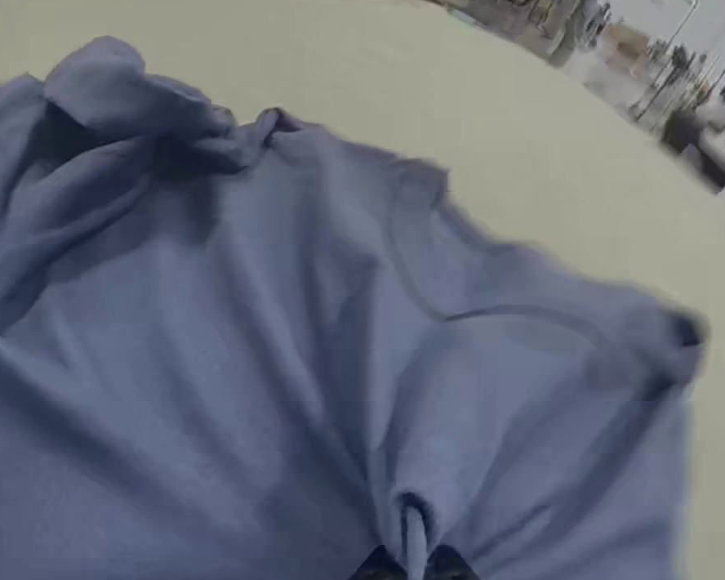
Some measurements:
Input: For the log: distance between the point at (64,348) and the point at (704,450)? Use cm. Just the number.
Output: 27.5
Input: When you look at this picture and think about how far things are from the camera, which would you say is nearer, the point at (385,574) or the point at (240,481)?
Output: point at (385,574)
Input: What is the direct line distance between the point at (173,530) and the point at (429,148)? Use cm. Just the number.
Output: 25.3
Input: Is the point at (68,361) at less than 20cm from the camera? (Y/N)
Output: Y
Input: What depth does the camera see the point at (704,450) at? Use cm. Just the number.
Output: 17.9
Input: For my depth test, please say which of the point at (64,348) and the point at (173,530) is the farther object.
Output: point at (64,348)
